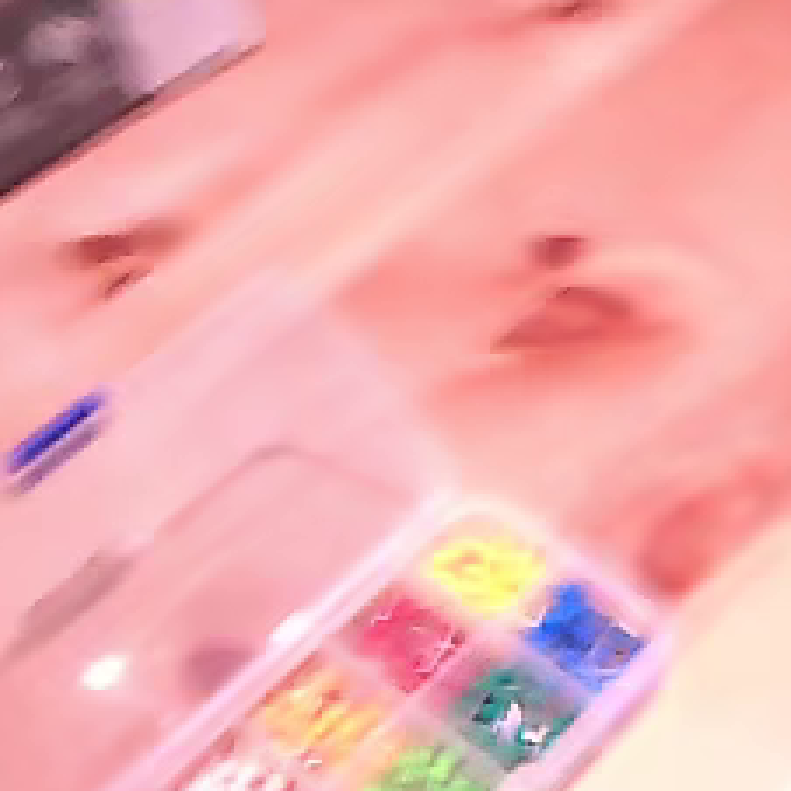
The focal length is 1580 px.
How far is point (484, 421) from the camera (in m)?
0.402
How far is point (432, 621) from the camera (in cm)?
35.4
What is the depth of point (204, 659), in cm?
36.3
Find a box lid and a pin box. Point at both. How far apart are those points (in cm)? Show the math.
Box lid: pixel (155, 540), depth ≈ 38.4 cm
Pin box: pixel (218, 663), depth ≈ 36.2 cm
Difference in the image plane ≈ 3.5 cm
Depth difference = 38.4 − 36.2 = 2.2 cm
Straight-line distance = √(difference in the image plane² + depth difference²) = √(3.5² + 2.2²) = 4.1 cm
